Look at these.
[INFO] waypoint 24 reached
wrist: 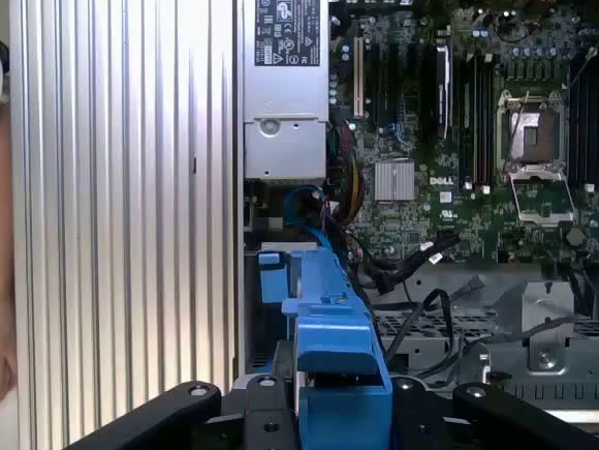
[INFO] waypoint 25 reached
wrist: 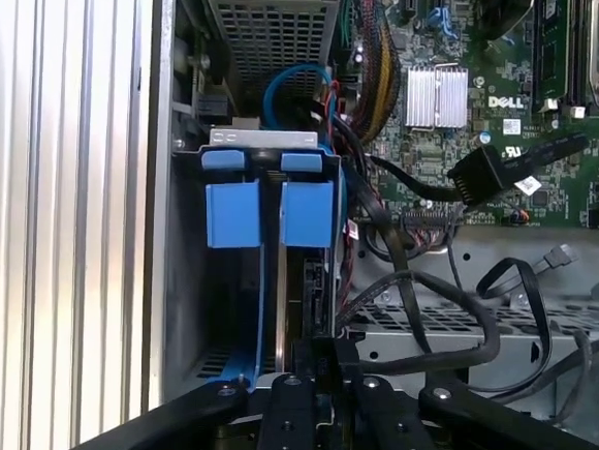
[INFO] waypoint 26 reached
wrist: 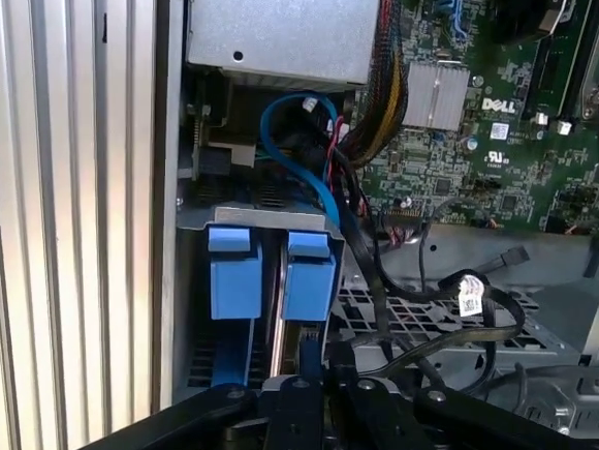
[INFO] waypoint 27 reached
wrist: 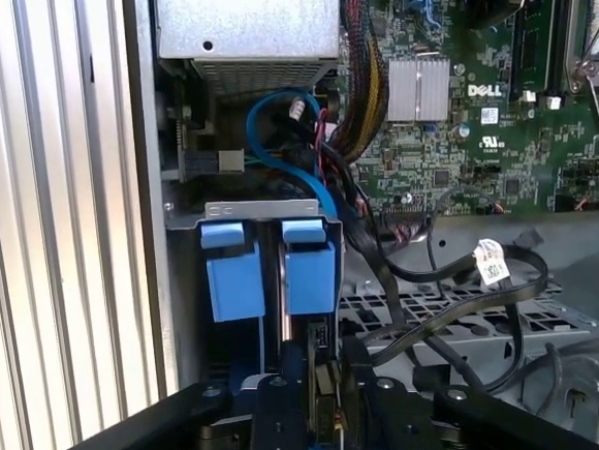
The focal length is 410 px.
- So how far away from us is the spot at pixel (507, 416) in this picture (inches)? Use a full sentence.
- The spot at pixel (507, 416) lies at roughly 3.6 in from the camera.
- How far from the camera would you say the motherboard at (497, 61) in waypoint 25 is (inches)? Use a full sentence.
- The picture puts the motherboard at (497, 61) in waypoint 25 at a depth of 12.0 in.
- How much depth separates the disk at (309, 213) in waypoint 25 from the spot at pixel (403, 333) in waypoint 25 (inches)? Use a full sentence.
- With the disk at (309, 213) in waypoint 25 set to zero depth, the spot at pixel (403, 333) in waypoint 25 sits at 2.3 in.
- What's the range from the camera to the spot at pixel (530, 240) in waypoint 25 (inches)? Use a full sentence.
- The spot at pixel (530, 240) in waypoint 25 lies at roughly 12.4 in from the camera.
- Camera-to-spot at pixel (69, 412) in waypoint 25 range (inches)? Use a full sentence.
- Looking through the camera, the spot at pixel (69, 412) in waypoint 25 is about 12.6 in away.
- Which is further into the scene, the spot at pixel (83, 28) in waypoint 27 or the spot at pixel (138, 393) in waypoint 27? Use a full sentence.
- Of the spot at pixel (83, 28) in waypoint 27 and the spot at pixel (138, 393) in waypoint 27, the more distant from the viewpoint is the spot at pixel (138, 393) in waypoint 27.
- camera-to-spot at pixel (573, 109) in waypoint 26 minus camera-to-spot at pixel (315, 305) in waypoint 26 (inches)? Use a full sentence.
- The camera's distance to the spot at pixel (573, 109) in waypoint 26 is greater than its distance to the spot at pixel (315, 305) in waypoint 26 by 4.8 in.
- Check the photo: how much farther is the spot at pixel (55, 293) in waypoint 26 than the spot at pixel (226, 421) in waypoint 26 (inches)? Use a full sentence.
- The range offset of the spot at pixel (55, 293) in waypoint 26 beyond the spot at pixel (226, 421) in waypoint 26 is 8.8 in.
